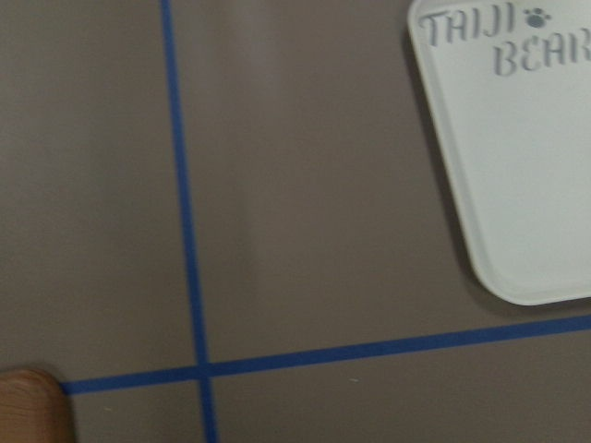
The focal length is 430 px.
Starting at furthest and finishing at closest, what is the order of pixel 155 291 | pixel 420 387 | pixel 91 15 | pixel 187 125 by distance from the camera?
pixel 91 15 > pixel 187 125 > pixel 155 291 > pixel 420 387

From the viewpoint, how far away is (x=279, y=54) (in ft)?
1.259

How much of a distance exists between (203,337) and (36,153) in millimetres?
230

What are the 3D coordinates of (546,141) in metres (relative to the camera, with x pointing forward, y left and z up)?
(0.336, -0.196, 0.065)

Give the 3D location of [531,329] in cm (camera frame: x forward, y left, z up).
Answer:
(30.7, -16.9, -7.6)

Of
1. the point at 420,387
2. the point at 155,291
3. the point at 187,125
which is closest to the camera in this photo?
the point at 420,387

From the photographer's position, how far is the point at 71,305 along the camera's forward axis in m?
0.352

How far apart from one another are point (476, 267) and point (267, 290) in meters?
0.156

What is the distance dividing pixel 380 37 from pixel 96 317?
0.337 m

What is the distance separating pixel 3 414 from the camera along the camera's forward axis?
33.0 cm

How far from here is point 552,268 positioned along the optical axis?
311 mm

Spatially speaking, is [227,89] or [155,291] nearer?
[155,291]

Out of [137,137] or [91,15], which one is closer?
[137,137]

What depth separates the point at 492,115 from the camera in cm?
34.5

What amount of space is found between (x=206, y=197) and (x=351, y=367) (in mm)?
178

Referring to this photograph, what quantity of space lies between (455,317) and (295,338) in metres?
0.119

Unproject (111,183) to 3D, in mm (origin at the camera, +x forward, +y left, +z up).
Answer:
(373, 160, 36)

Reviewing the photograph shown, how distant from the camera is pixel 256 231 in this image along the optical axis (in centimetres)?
34.8

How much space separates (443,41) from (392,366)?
271 mm

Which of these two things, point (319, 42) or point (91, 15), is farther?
point (91, 15)

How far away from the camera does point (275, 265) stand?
34.0cm

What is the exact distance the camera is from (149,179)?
37.0 centimetres

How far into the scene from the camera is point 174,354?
33.3cm
